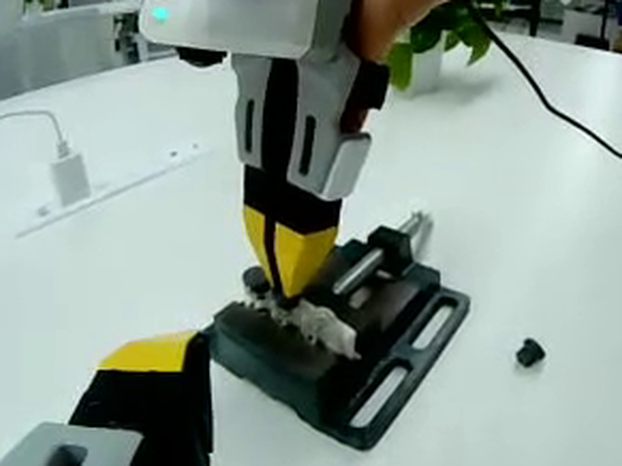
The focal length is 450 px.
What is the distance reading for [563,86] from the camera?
2.935 ft

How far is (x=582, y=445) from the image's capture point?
209 millimetres

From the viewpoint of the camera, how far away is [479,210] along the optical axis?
44.8 centimetres

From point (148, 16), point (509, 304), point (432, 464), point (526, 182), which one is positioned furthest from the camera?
point (526, 182)

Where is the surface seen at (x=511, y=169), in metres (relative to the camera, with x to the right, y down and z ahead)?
(0.254, -0.078, 0.529)

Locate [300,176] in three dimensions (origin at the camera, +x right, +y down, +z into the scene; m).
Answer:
(-0.005, -0.026, 0.207)

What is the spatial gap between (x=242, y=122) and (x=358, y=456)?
18.8 centimetres

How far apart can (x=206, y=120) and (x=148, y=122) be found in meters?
0.101

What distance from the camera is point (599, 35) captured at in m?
3.909

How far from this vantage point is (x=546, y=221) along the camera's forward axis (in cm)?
41.9

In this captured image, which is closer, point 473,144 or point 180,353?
point 180,353

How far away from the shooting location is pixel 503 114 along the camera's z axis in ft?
2.378

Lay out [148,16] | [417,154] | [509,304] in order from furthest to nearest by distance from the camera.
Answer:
[417,154] > [509,304] > [148,16]

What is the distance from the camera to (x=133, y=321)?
1.060 feet

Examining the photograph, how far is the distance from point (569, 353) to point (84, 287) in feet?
1.245

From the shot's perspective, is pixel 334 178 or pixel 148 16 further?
pixel 334 178

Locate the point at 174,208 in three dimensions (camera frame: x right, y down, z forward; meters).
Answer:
(-0.146, -0.021, 0.465)

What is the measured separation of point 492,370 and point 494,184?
0.288 metres

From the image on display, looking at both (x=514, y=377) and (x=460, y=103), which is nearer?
(x=514, y=377)

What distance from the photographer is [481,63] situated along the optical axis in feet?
3.646

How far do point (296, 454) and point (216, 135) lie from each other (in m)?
0.494

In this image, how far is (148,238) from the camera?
0.418 m

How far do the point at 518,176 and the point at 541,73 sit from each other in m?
0.693
